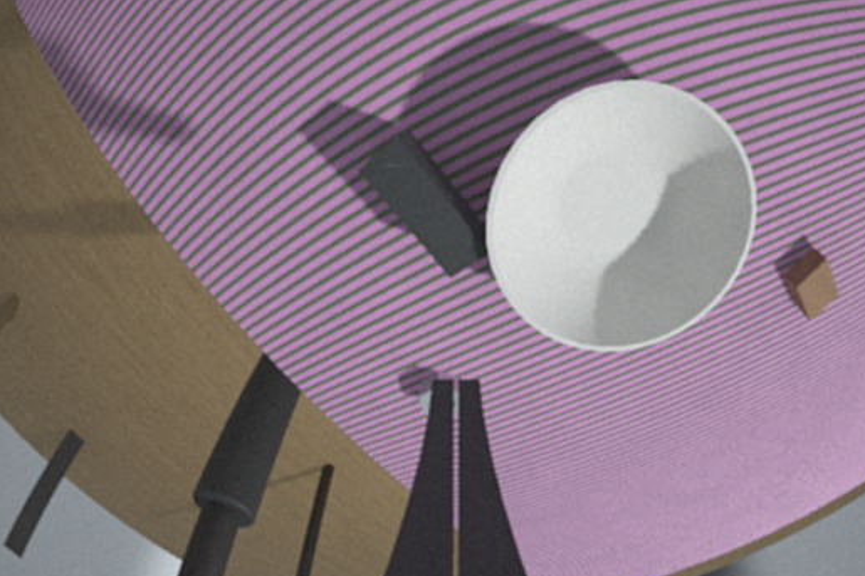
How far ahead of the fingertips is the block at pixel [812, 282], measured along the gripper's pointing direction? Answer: 12.2 cm or so.
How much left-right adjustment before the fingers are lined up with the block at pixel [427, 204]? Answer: Something like 1.4 cm left.
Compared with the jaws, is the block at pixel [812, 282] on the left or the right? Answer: Going by the photo, right.
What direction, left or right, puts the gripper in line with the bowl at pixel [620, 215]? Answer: Hmm, right.
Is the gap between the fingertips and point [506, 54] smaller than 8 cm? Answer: Nope
